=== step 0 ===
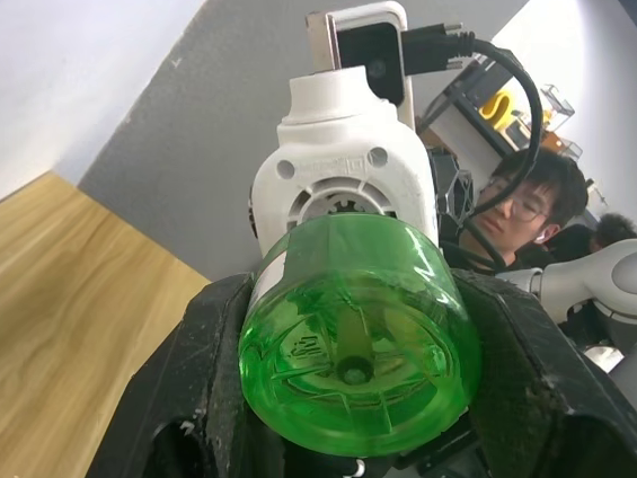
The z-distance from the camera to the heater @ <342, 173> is twelve centimetres.
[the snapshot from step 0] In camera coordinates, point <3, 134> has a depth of thirty-four centimetres.
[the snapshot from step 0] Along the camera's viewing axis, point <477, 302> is eight centimetres out.
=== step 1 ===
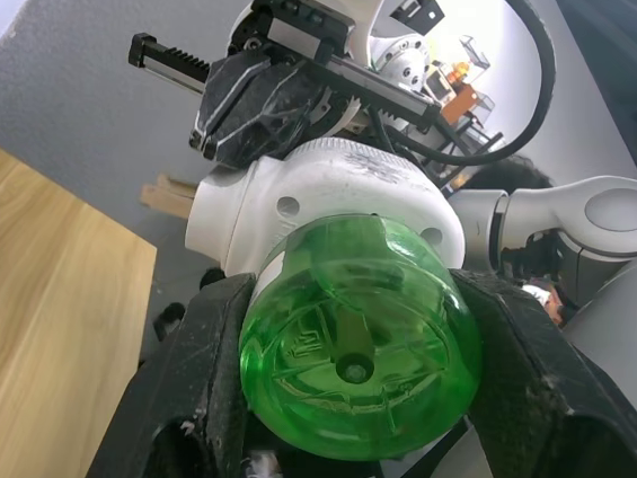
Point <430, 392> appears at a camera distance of eight centimetres.
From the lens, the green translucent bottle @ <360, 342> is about eight centimetres away.
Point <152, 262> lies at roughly fifty-five centimetres from the camera.
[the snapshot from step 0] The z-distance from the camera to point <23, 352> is thirty-six centimetres.
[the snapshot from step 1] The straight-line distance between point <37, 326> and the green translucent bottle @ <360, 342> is thirty-seven centimetres.
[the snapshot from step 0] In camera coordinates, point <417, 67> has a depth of twenty centimetres.
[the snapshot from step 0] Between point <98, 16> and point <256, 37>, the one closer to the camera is point <98, 16>.
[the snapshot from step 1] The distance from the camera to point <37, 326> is thirty-six centimetres.
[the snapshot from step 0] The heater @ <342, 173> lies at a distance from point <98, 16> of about thirty-two centimetres.
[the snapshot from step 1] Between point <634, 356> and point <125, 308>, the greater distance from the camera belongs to point <125, 308>.
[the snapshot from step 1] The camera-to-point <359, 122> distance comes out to nineteen centimetres.
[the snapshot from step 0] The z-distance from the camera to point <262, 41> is sixty-nine centimetres.
